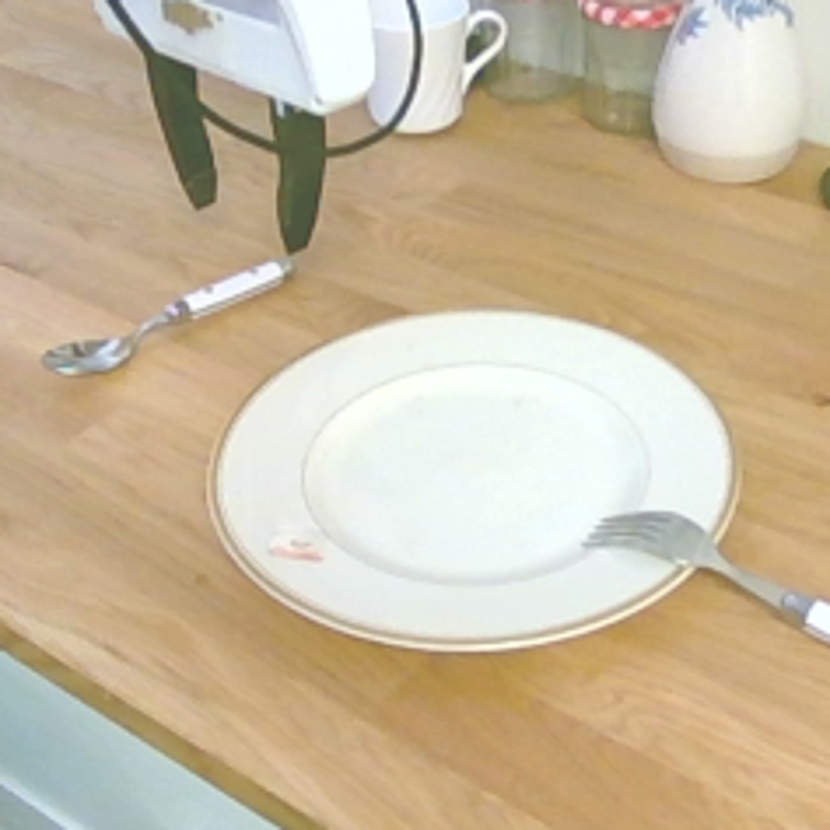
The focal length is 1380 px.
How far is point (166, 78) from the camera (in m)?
0.771
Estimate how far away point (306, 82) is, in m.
0.671
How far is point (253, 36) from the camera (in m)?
0.685
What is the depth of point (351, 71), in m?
0.676
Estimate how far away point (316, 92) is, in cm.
67.0
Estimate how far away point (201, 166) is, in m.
0.805
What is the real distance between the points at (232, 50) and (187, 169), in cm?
11.6
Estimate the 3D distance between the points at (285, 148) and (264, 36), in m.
0.063
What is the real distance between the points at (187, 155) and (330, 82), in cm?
16.1
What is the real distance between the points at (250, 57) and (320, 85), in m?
0.053
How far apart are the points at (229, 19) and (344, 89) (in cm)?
7.4
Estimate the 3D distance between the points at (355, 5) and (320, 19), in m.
0.022
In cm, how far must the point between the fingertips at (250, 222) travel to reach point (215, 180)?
4.2
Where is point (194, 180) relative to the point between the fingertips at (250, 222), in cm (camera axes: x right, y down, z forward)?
-3.4, -2.6, 0.8
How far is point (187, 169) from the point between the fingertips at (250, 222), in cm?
4.8
